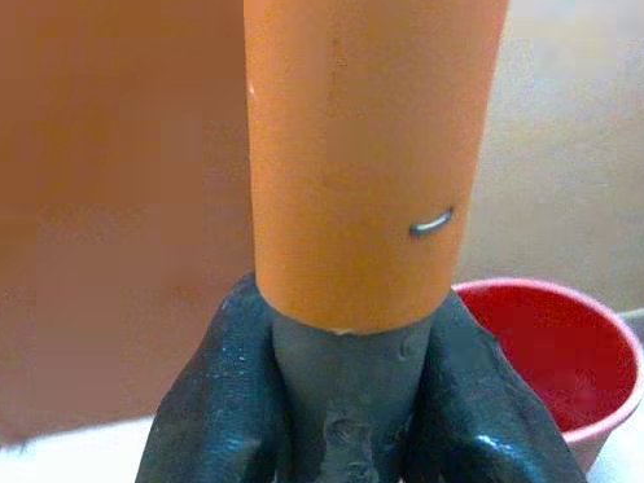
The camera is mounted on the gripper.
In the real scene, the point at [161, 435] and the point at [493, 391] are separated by 1.6 inches, point to point.
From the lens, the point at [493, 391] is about 2.5 inches away.
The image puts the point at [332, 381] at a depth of 2.5 inches.
